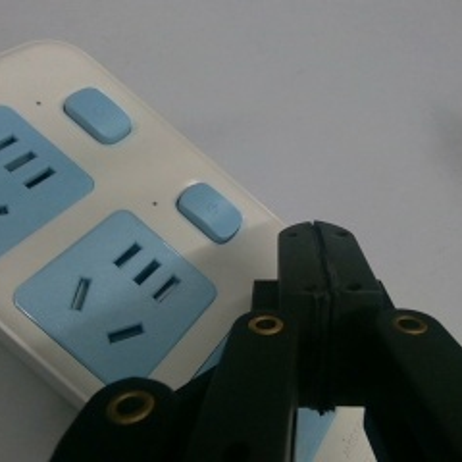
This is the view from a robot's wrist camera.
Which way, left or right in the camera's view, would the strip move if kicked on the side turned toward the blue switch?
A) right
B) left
B)

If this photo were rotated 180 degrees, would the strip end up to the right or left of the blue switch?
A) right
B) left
A)

